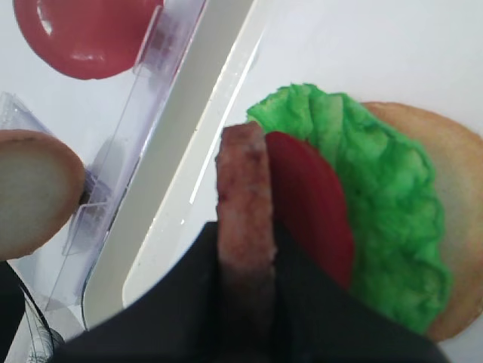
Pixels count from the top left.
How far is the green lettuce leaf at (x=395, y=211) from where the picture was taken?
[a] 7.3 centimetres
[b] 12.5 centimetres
b
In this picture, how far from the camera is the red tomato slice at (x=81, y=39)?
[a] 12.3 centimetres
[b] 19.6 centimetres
b
